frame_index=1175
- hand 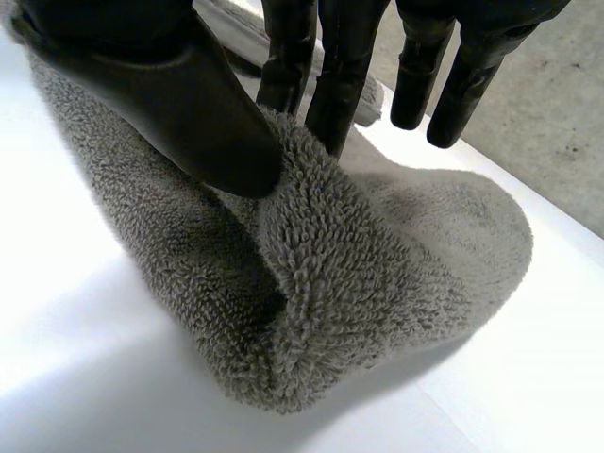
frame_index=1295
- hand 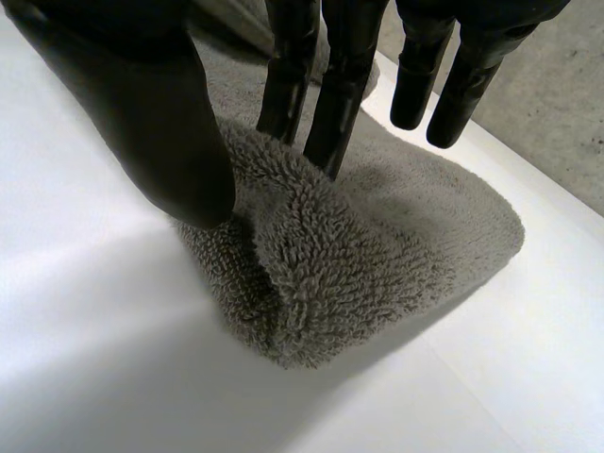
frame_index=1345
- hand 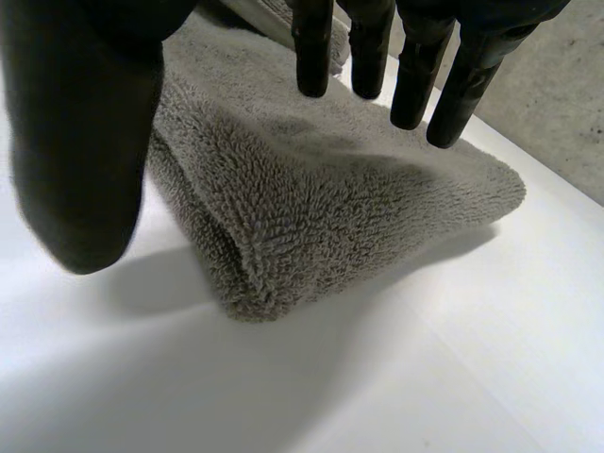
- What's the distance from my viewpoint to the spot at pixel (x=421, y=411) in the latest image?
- 14 centimeters
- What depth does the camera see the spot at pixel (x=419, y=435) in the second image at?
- 14 centimeters
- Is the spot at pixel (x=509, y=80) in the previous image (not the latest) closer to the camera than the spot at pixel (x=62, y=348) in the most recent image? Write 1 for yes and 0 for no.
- 0
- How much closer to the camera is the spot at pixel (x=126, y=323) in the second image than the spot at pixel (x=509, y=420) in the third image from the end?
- 4 centimeters
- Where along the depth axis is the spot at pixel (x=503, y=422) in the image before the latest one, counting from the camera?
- 16 centimeters
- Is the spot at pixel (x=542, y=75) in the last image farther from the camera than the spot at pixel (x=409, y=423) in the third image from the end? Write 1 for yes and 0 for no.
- 1
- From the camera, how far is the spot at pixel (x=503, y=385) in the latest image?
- 17 centimeters
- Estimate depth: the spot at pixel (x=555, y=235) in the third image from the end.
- 43 centimeters
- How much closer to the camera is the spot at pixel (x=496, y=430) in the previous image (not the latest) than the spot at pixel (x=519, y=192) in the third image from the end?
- 37 centimeters
